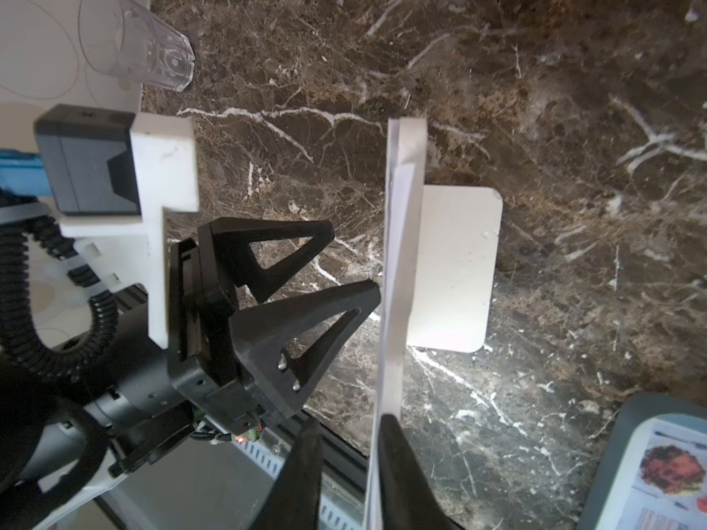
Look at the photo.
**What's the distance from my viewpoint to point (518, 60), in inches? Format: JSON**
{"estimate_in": 9.7}

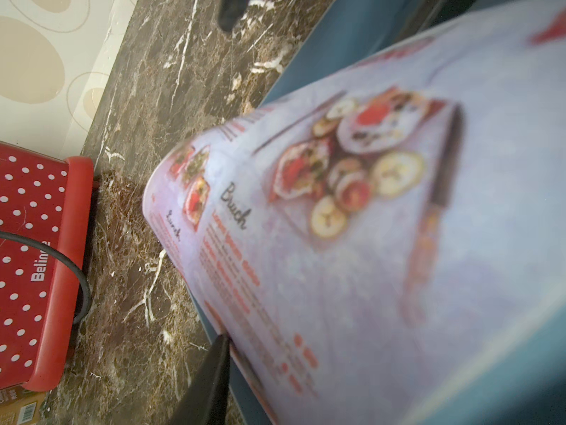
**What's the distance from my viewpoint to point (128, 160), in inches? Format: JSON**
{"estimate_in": 11.5}

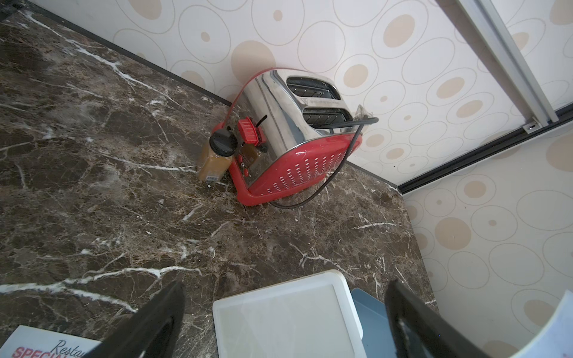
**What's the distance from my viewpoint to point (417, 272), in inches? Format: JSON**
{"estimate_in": 25.5}

